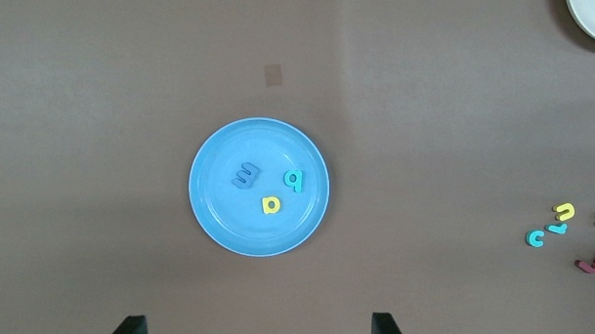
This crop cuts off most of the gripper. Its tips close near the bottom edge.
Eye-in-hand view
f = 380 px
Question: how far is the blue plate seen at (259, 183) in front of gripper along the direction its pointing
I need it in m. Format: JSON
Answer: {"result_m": 0.391}

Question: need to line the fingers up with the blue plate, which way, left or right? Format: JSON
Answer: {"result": "left"}

